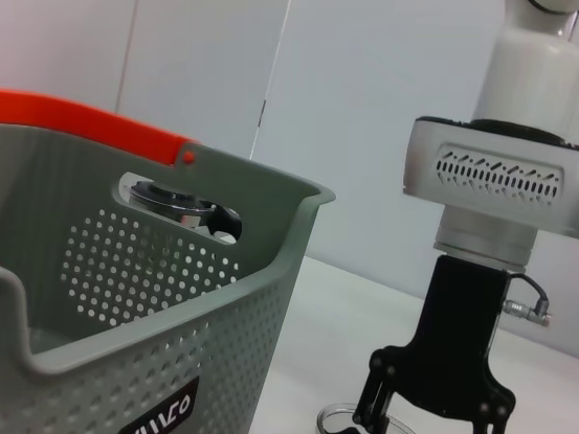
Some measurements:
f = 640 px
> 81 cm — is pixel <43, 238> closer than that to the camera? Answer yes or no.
Yes
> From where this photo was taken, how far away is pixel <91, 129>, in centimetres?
48.7
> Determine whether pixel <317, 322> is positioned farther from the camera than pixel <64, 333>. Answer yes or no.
Yes
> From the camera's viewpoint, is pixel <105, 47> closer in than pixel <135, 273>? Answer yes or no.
No
